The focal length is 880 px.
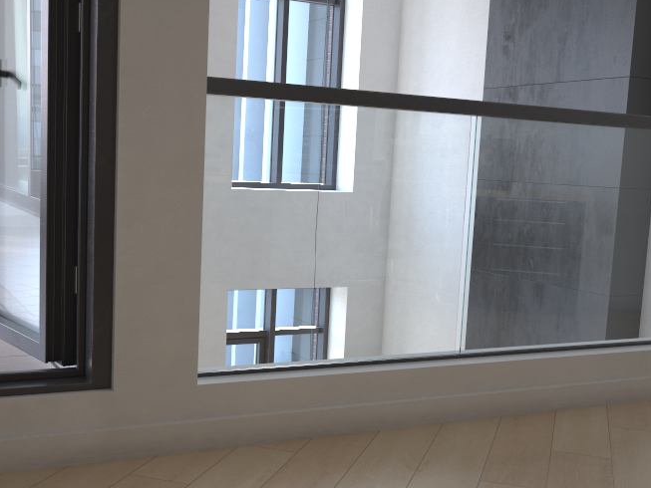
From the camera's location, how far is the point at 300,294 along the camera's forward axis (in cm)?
282

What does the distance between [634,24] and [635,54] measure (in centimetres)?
19

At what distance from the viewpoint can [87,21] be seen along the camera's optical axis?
95.7 inches

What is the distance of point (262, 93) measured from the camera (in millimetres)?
2664

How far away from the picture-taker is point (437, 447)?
2.75 metres

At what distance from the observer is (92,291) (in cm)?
244

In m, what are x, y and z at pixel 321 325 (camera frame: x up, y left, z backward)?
(-0.27, 0.01, -2.87)

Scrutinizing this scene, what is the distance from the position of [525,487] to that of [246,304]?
38.5 inches

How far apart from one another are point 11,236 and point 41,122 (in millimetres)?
531

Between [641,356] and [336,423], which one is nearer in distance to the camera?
[336,423]

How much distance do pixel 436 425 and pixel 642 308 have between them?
113 centimetres

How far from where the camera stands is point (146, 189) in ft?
8.02

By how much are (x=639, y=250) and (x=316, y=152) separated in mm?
1498

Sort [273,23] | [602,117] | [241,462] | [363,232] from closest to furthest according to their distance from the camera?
[241,462] → [363,232] → [602,117] → [273,23]

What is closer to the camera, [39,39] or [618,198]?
[39,39]

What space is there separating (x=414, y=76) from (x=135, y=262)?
6601 mm

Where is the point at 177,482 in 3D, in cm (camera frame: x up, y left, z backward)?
(-64, 39, -232)

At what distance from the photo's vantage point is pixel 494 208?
10.4ft

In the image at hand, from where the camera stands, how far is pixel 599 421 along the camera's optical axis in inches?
124

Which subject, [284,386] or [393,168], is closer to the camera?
[284,386]

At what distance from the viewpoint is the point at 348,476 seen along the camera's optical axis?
2.45 meters

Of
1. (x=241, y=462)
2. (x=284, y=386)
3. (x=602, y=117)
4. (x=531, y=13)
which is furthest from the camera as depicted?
(x=531, y=13)

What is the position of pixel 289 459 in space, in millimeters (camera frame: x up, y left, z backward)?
(-631, 105, -2560)
